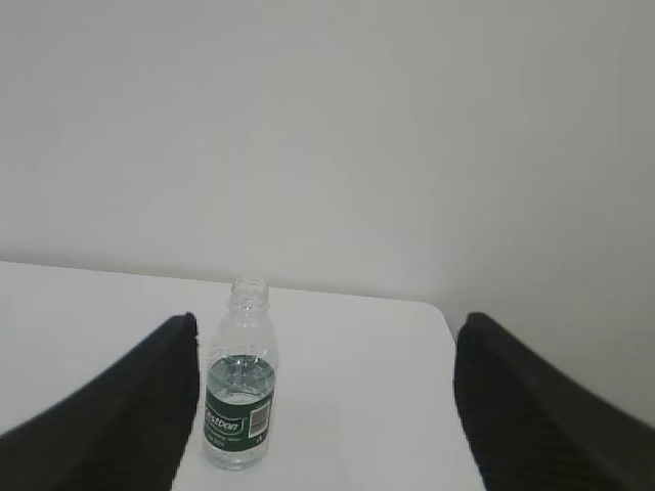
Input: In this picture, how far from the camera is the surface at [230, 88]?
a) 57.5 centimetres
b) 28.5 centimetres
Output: a
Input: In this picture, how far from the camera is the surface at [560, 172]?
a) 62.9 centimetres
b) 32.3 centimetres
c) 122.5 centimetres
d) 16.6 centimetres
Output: a
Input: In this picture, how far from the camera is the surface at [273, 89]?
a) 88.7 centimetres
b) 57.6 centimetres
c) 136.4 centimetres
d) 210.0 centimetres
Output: b
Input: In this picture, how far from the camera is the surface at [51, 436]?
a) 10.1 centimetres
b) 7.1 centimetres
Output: b
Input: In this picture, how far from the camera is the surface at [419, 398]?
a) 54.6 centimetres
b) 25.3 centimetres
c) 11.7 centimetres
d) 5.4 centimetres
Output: a
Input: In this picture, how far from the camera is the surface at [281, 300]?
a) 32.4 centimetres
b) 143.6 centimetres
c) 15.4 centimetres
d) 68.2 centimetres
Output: d
